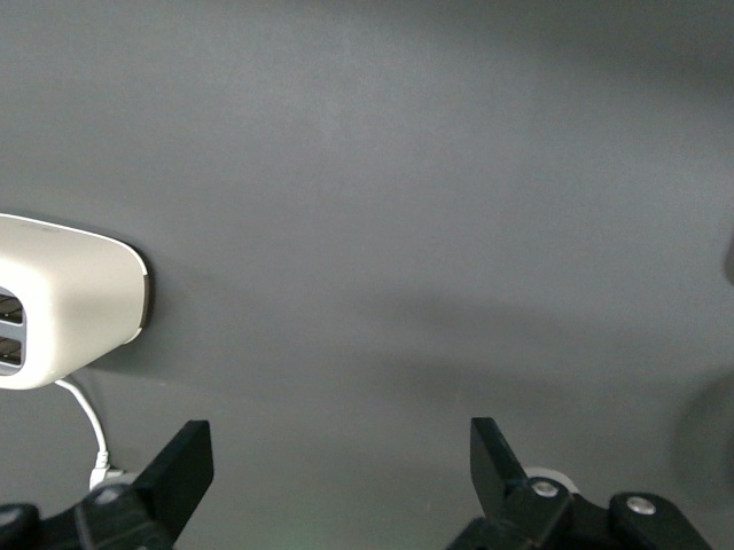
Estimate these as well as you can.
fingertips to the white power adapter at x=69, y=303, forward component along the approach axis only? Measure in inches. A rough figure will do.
That'd be 10 inches.
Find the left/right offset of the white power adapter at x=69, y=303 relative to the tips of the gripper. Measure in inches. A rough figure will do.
Estimate: 11 inches to the left.
